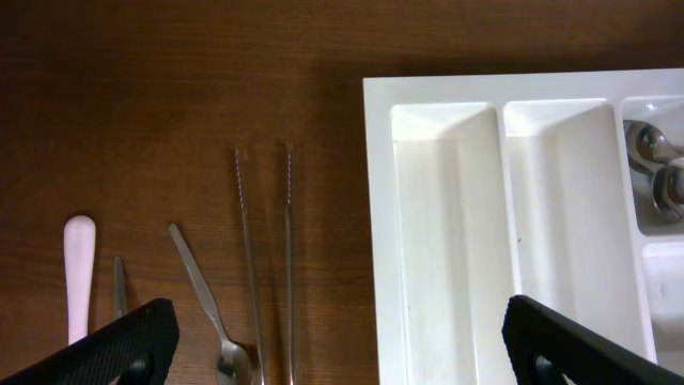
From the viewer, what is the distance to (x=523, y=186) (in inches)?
11.01

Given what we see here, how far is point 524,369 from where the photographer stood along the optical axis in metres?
0.086

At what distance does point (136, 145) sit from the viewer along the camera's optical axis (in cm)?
27.6

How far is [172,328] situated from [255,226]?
17.7 centimetres

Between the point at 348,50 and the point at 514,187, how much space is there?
177 mm

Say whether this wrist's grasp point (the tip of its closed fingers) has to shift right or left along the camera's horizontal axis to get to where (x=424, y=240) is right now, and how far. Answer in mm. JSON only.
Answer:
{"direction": "right", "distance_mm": 65}

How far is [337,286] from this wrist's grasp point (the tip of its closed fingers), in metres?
0.175

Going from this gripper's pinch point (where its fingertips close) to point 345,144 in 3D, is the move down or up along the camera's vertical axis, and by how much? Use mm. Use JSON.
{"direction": "up", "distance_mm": 73}

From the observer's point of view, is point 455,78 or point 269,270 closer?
point 455,78

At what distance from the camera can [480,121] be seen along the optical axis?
24.8 centimetres

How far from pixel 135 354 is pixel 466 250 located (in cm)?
24.0

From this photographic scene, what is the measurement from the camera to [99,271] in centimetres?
26.3

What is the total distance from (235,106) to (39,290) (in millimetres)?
205

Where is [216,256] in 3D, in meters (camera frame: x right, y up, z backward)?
(-0.098, -0.048, -0.267)

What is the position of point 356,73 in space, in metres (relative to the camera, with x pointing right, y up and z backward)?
(0.011, 0.100, -0.289)

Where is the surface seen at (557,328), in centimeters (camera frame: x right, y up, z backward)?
(4.6, -2.9, -7.4)

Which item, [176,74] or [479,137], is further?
[176,74]

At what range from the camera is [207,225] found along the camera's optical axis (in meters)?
0.270

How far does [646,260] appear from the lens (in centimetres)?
27.3

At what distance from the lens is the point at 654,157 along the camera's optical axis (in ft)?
0.864

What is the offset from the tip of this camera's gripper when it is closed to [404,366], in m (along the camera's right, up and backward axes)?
(0.039, -0.072, -0.117)

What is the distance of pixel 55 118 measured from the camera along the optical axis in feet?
0.911

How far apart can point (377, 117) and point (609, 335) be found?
0.225 m

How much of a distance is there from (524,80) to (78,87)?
0.345m
